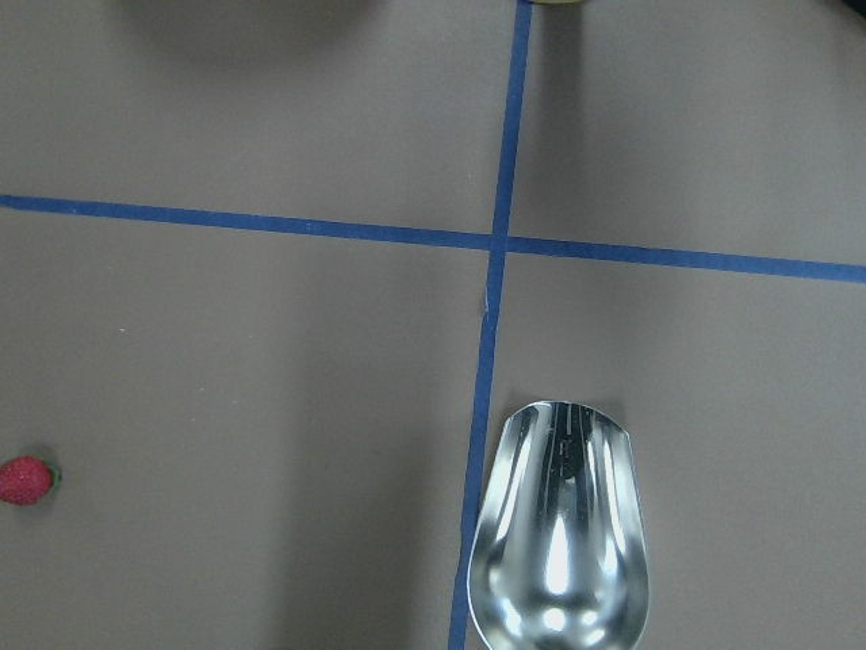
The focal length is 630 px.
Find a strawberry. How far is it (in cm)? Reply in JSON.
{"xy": [29, 477], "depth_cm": 39.2}
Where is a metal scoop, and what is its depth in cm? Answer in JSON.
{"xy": [558, 565], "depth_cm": 35.0}
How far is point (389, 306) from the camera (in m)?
0.397
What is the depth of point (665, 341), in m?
0.378
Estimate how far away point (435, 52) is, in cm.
40.6
